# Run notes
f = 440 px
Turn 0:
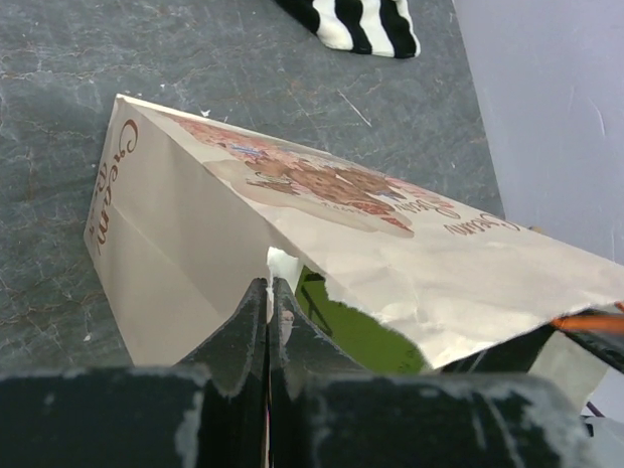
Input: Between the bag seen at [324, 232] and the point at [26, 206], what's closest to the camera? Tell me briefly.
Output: It looks like the bag seen at [324, 232] is nearer.
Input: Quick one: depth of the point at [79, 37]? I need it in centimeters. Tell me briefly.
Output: The point at [79, 37] sits about 33.8 cm away.
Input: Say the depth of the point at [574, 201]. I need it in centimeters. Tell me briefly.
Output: It's 77.5 cm away.
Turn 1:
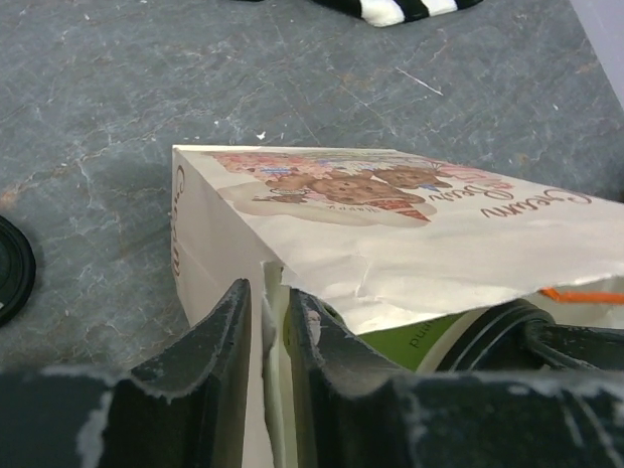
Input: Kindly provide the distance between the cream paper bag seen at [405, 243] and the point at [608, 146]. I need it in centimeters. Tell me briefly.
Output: Around 65.5 cm.
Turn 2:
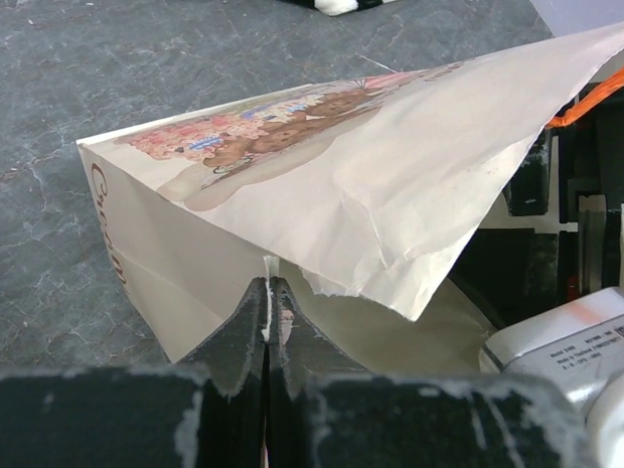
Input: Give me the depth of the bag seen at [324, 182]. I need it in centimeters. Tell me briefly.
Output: Approximately 14.2 cm.
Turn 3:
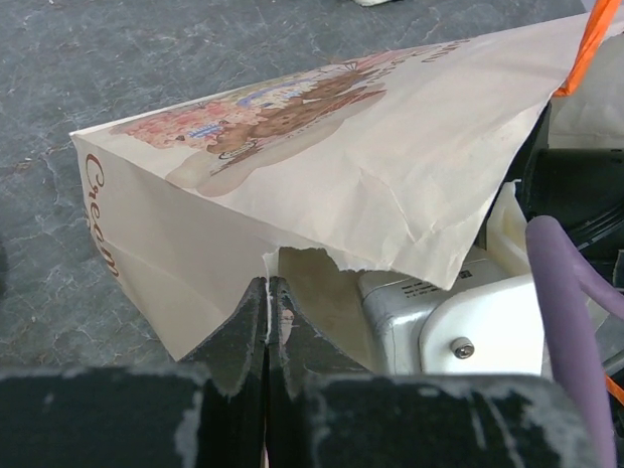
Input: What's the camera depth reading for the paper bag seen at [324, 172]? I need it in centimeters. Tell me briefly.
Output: The paper bag seen at [324, 172] sits about 14.1 cm away.
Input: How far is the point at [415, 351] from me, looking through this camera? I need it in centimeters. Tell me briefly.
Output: It's 11.8 cm away.
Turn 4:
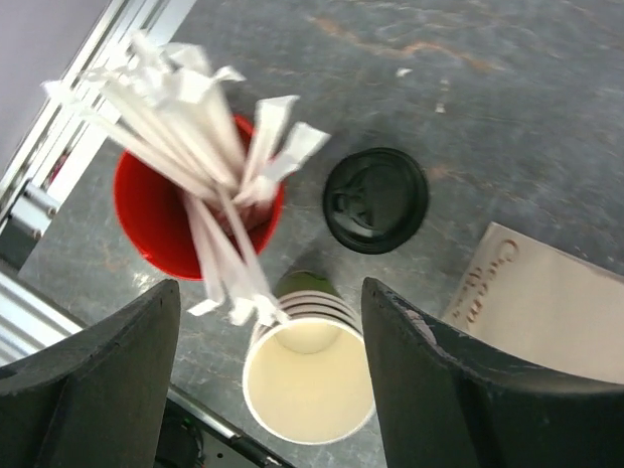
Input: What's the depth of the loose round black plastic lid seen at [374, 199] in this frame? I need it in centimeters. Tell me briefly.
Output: 39.4 cm or so.
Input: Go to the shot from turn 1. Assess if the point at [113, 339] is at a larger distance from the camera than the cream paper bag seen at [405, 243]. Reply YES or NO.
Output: YES.
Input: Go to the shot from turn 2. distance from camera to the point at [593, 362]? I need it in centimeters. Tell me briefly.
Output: I'd say 10.2 cm.
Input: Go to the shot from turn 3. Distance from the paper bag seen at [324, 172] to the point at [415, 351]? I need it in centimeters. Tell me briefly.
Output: They're about 6.1 cm apart.
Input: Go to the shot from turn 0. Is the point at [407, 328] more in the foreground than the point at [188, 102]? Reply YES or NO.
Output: YES.
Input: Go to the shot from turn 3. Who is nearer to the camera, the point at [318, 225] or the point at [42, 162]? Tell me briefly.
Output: I'd say the point at [318, 225].
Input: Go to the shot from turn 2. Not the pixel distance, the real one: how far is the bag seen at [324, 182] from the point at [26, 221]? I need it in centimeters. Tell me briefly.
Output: Close to 28.3 cm.
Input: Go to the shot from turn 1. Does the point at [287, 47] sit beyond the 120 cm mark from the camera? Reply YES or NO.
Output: NO.
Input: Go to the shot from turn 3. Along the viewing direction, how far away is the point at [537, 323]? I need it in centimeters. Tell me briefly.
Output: It's 11.9 cm away.
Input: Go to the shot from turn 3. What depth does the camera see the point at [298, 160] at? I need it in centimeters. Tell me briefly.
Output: Its depth is about 15.1 cm.
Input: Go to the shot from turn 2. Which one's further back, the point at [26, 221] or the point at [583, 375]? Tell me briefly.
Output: It's the point at [26, 221].
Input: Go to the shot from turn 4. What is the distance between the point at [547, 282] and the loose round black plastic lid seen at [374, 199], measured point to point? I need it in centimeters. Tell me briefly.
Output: Around 14.7 cm, point to point.
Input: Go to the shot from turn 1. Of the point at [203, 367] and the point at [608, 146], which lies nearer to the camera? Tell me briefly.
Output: The point at [203, 367] is closer to the camera.
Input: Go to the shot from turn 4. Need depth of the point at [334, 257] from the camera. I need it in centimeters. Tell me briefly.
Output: Somewhere near 42.8 cm.
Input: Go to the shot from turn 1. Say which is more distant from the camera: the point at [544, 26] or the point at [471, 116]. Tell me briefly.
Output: It would be the point at [544, 26].
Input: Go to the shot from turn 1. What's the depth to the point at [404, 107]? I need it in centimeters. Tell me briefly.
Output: Around 52.4 cm.
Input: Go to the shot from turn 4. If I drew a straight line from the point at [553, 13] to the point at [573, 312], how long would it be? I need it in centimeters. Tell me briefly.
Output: They're about 26.6 cm apart.
